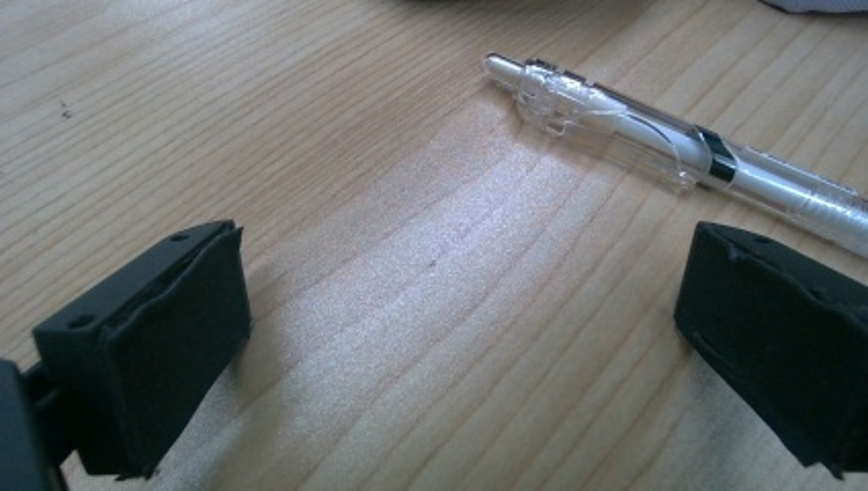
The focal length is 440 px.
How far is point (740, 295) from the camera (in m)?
0.073
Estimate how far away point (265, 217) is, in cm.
10.4
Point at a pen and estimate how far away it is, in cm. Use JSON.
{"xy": [627, 134], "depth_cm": 10.9}
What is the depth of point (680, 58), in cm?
12.7
